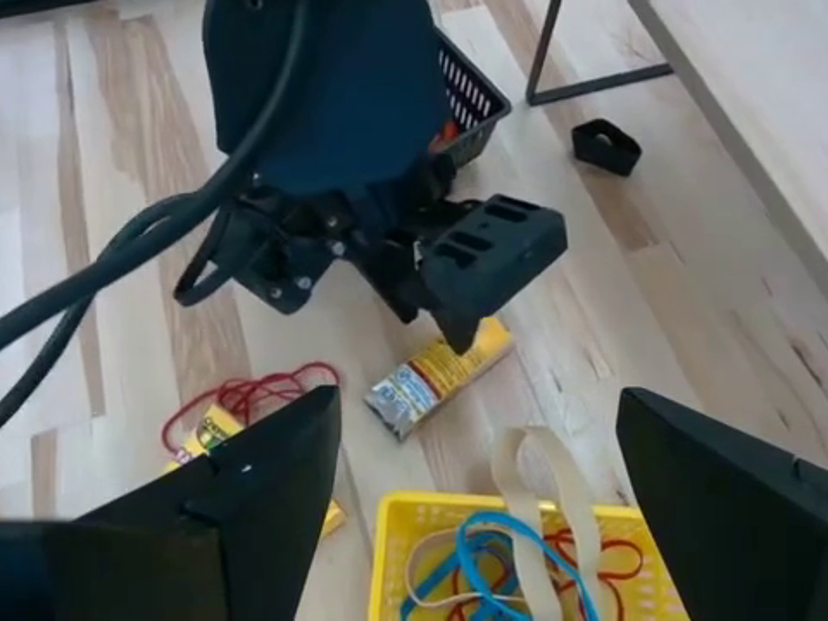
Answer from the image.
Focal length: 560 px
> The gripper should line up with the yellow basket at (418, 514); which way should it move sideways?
Left.
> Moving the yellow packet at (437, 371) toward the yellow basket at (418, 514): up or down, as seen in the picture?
Down.
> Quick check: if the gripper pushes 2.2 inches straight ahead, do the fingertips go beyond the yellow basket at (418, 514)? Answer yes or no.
No.
